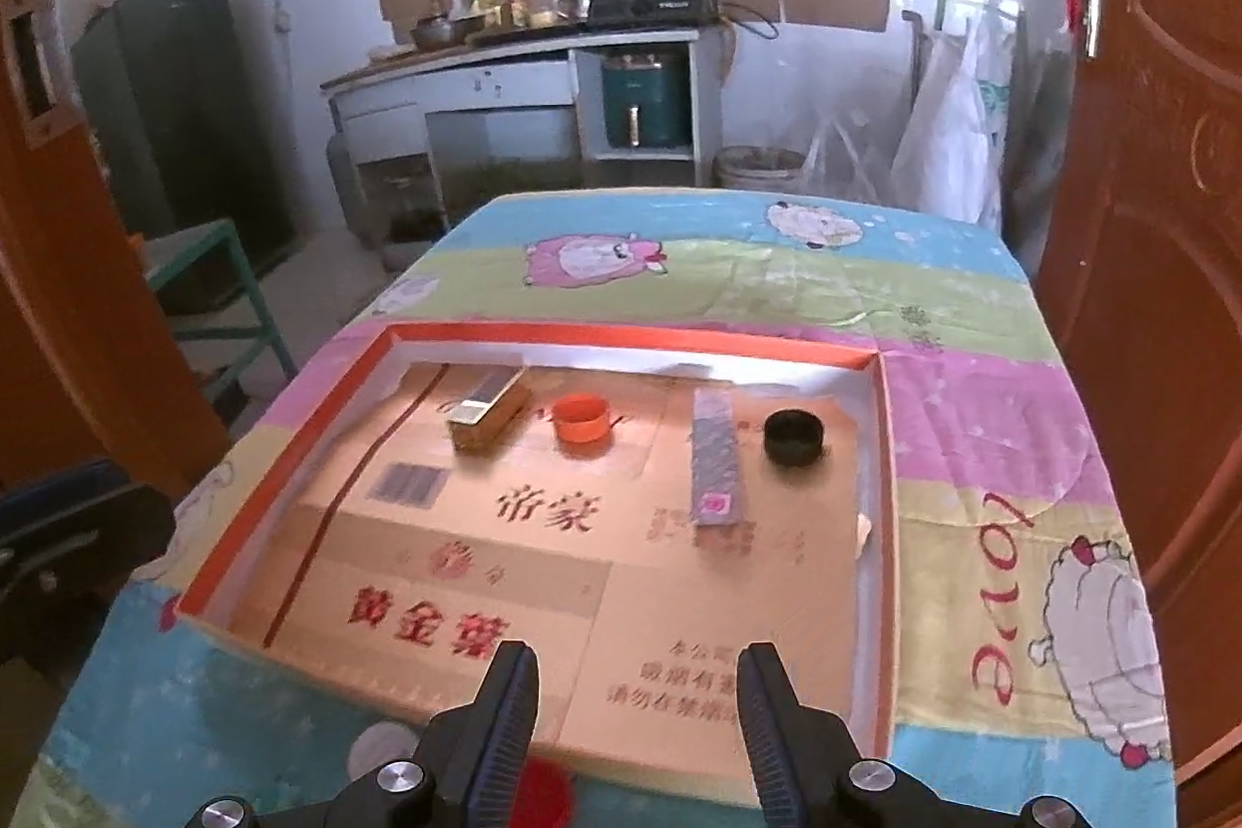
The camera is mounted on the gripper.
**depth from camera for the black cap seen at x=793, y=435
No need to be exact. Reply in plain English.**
The camera is separated from the black cap seen at x=793, y=435 by 289 mm.

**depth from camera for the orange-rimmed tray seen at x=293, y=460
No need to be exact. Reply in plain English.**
The camera is separated from the orange-rimmed tray seen at x=293, y=460 by 296 mm.

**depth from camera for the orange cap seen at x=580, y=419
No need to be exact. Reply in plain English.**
The camera is separated from the orange cap seen at x=580, y=419 by 319 mm.

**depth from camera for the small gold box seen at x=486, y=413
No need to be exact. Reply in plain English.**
The camera is separated from the small gold box seen at x=486, y=413 by 307 mm.

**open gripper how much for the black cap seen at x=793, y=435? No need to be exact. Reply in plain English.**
To fit around the black cap seen at x=793, y=435, the fingers should spread 29 mm.

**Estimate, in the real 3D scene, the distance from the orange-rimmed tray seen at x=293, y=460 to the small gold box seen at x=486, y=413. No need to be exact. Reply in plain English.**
The vector from the orange-rimmed tray seen at x=293, y=460 to the small gold box seen at x=486, y=413 has a length of 112 mm.

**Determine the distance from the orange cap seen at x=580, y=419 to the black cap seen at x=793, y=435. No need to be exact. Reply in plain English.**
The straight-line distance between the orange cap seen at x=580, y=419 and the black cap seen at x=793, y=435 is 110 mm.

